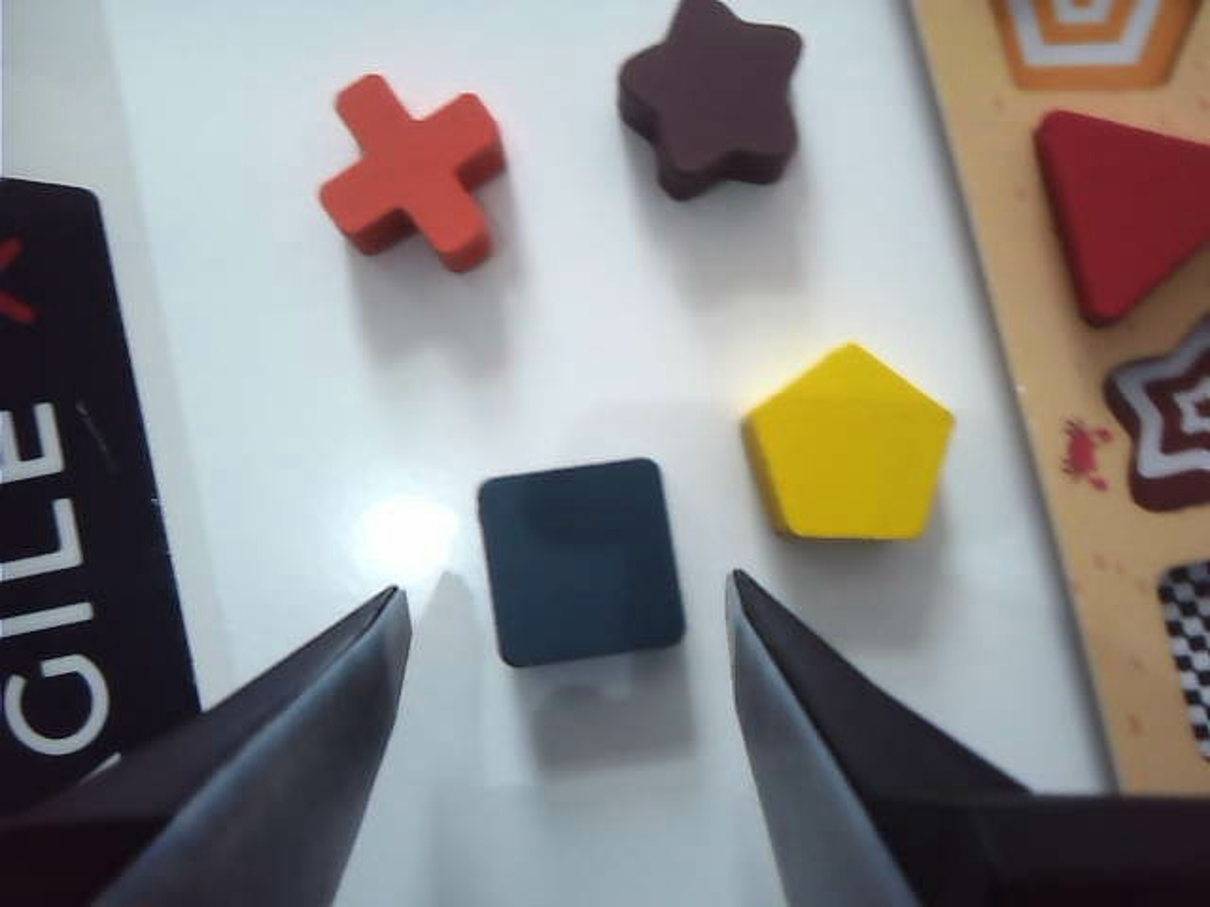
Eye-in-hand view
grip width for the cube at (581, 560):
32 millimetres
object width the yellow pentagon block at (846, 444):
35 millimetres
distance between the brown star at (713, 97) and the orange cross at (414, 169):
54 millimetres
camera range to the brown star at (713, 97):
152 millimetres
